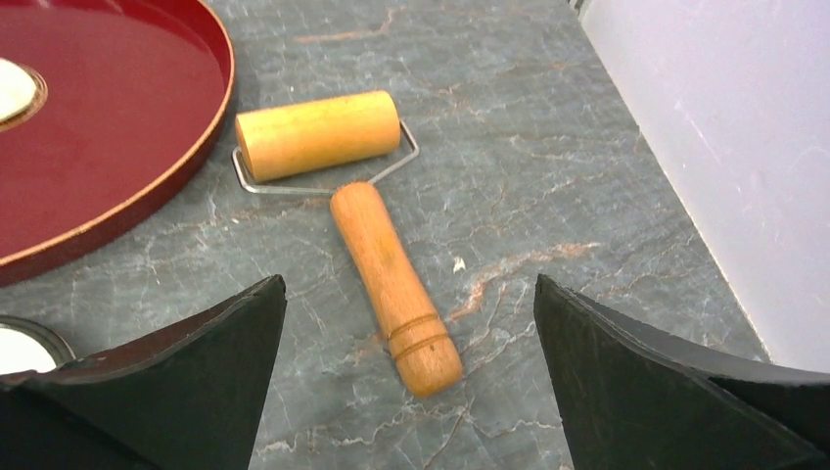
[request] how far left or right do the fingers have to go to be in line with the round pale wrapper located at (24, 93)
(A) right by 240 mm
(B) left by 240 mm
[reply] B
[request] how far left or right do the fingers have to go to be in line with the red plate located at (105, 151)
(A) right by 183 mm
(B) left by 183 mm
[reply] B
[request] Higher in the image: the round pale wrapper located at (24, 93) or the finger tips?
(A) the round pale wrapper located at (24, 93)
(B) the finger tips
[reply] A
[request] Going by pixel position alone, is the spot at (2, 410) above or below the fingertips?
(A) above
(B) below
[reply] B
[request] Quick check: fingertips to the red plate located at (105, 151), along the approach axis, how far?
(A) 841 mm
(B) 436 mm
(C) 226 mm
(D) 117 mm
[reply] D
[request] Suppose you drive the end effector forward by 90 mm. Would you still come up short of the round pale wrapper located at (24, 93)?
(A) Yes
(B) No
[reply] A
